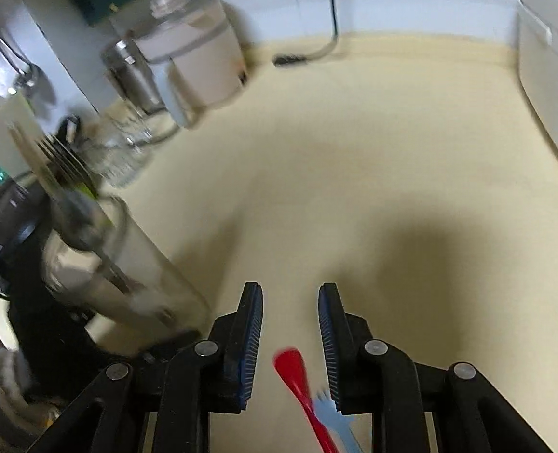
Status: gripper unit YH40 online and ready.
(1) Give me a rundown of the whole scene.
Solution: A black two-fingered gripper is over a pale beige surface, with a red utensil and a whitish-blue one lying near its fingertips. A white container holding utensils is on the left, with glassy items and a pale jug-like appliance behind it. Most of the surface in the middle is clear.
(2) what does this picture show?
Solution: A black gripper reaching toward two small spoon-like utensils on a pale counter, with kitchen items off to the left.
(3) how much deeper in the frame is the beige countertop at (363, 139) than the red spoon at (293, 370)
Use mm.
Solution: 125 mm.
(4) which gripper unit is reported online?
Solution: YH40
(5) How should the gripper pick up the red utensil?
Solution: Close the fingers gently across its thin handle and lift slowly, keeping clear of the pale one beside it.
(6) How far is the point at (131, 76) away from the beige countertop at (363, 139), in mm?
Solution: 474 mm.
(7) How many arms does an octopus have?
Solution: Eight
